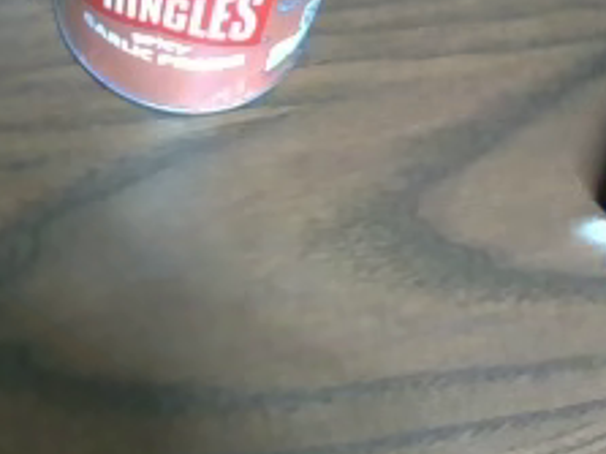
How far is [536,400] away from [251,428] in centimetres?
7.0

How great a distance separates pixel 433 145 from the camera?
241mm

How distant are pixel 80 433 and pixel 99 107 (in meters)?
0.082

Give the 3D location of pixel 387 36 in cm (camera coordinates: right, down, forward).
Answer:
(2.2, -5.2, 25.1)

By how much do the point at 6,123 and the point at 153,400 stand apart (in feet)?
0.255

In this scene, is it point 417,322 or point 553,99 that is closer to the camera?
point 417,322

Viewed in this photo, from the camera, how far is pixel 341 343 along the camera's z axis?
0.212m

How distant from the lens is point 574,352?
0.228 metres

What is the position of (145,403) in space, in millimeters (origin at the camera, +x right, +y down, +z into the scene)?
(-36, 40, 195)

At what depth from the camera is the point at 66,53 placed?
0.733 ft

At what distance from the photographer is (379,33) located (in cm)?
25.1

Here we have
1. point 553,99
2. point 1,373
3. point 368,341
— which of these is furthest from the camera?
point 553,99

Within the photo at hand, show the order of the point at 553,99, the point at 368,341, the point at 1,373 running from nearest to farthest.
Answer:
the point at 1,373, the point at 368,341, the point at 553,99

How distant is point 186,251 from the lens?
211mm

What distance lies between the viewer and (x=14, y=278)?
7.78 inches

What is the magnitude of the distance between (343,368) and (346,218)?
38mm

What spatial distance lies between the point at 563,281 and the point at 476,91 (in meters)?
0.056

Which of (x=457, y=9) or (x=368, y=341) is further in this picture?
(x=457, y=9)

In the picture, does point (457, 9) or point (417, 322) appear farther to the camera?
point (457, 9)

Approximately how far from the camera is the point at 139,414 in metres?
0.193

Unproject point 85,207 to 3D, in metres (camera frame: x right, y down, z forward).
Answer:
(-0.053, -0.005, 0.209)

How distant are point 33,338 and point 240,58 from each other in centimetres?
8.1

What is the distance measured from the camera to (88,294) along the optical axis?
20.1 cm
